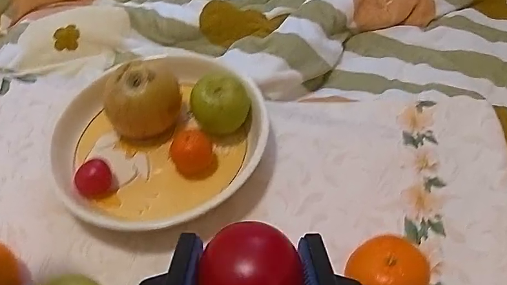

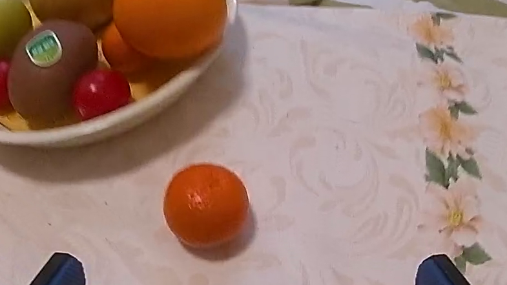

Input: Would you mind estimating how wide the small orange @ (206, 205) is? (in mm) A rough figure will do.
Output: The real-world width of the small orange @ (206, 205) is close to 37 millimeters.
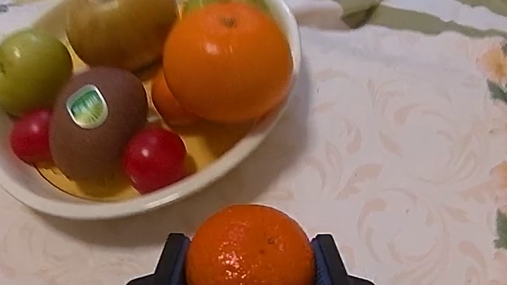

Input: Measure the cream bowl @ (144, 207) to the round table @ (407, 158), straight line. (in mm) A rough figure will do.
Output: The distance of the cream bowl @ (144, 207) from the round table @ (407, 158) is about 138 millimeters.
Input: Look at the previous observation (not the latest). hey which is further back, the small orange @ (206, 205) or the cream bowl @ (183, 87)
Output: Comparing how far the small orange @ (206, 205) and the cream bowl @ (183, 87) are from the camera, the farther is the cream bowl.
